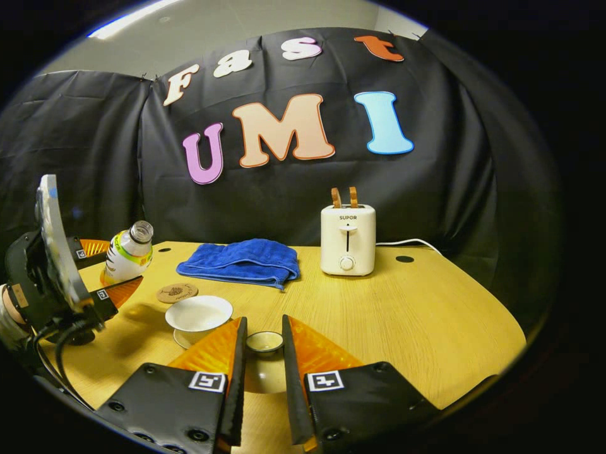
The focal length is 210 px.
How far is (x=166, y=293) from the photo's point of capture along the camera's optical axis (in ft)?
1.102

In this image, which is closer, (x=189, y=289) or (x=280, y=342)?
(x=280, y=342)

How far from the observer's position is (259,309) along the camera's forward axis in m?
0.315

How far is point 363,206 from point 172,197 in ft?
2.958

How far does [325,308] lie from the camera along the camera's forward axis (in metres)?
0.318

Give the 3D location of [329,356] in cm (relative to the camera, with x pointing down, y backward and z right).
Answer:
(7.5, -8.3, 1.7)

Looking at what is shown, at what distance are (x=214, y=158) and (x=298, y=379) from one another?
89.3cm

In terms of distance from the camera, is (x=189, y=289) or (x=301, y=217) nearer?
(x=189, y=289)

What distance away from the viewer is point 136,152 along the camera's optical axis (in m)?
0.860

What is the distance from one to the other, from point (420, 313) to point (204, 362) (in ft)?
1.065

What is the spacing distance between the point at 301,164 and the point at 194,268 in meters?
0.523

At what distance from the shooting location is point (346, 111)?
0.596 meters

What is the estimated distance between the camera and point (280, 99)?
64.3 centimetres

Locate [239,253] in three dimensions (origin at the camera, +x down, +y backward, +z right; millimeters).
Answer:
(75, -471, -153)

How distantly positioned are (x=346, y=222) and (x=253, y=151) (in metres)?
0.525

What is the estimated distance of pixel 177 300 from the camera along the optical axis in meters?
0.312

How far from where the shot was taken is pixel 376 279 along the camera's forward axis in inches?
16.30

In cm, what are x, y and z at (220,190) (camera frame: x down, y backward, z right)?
(-17.9, -79.4, -34.4)

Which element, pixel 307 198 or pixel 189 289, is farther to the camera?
pixel 307 198

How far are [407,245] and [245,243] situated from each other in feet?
1.751

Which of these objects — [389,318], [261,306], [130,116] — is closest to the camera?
[389,318]

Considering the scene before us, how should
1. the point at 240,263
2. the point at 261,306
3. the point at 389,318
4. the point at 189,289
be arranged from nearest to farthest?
the point at 389,318 → the point at 261,306 → the point at 189,289 → the point at 240,263

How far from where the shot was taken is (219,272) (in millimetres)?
444
